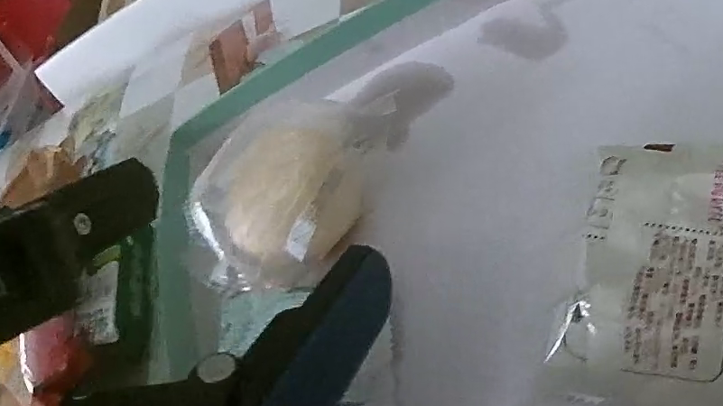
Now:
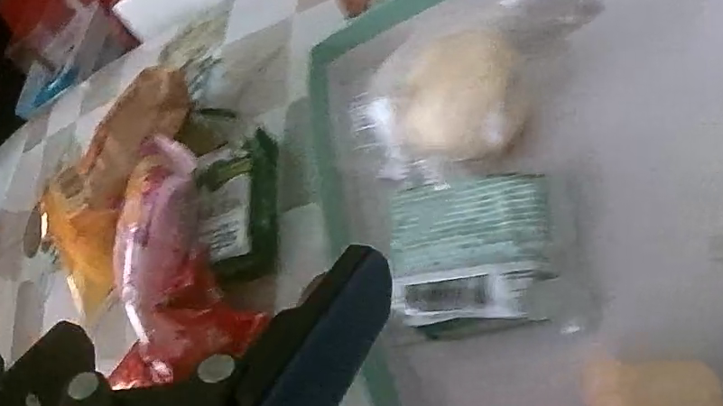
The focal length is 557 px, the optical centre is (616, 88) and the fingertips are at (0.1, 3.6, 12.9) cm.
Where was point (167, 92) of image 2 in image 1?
[54, 172]
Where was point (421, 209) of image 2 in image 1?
[239, 318]
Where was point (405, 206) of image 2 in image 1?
[227, 313]
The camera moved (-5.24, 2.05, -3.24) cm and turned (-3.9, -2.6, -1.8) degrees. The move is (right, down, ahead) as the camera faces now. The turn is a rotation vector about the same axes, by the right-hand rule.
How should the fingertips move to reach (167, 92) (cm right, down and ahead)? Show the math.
Match in image 1: (54, 172)
Lens distortion: too large to triangulate
Depth by eye ≈ 22.2 cm
Right of the camera ≈ -23.6 cm
Down from the camera ≈ 0.2 cm
From the fingertips = (right, down, depth) - fingertips = (-23.6, 0.2, 22.2) - (0.1, 3.6, 12.9) = (-23.7, -3.4, 9.3) cm
Between the fingers? no
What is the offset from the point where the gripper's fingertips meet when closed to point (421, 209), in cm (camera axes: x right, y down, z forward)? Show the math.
Match in image 1: (239, 318)
Lens distortion: too large to triangulate
Depth by eye ≈ 18.8 cm
Right of the camera ≈ -7.0 cm
Down from the camera ≈ 4.4 cm
From the fingertips = (right, down, depth) - fingertips = (-7.0, 4.4, 18.8) - (0.1, 3.6, 12.9) = (-7.1, 0.8, 5.9) cm
Between the fingers? no
